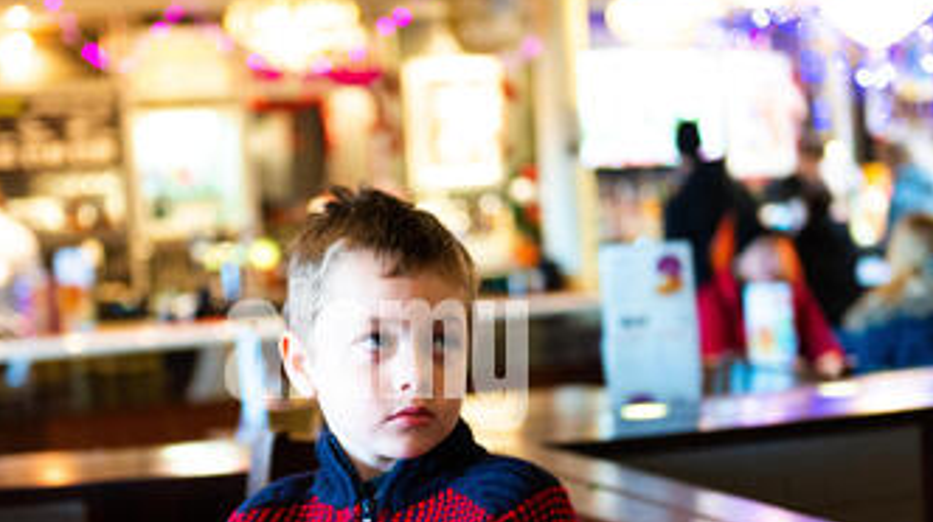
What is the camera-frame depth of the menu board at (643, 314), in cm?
324.8
